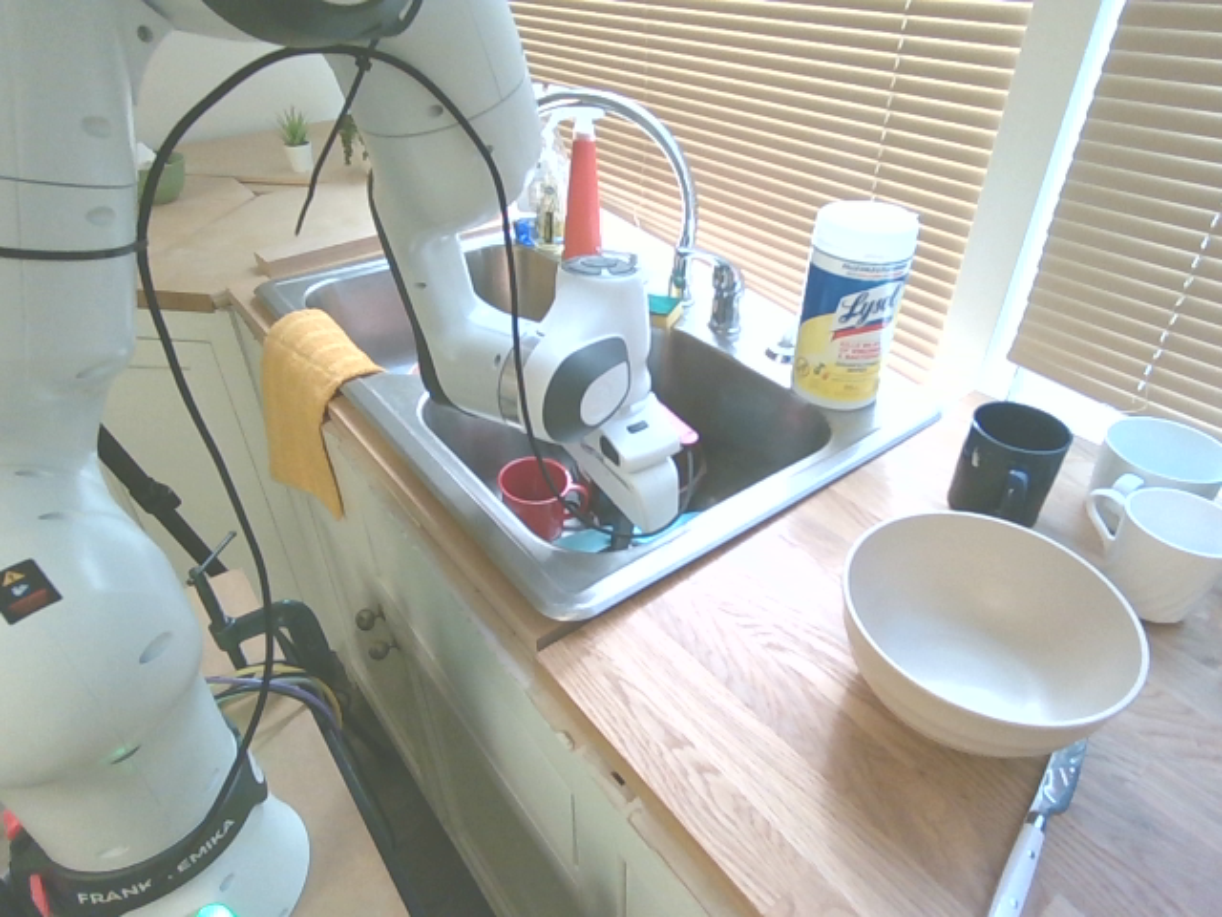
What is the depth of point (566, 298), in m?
0.629
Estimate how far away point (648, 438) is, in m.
0.701
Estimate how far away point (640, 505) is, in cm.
71.3
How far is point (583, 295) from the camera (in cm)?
62.7
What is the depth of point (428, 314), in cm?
60.9
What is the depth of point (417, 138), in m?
0.418
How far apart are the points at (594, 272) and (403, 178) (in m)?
0.216
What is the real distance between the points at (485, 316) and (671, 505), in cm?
25.1
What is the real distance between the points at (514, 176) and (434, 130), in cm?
5.6
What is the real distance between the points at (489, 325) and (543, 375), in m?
0.081
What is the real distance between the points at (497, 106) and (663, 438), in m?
0.353
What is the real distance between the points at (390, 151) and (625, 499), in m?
0.414
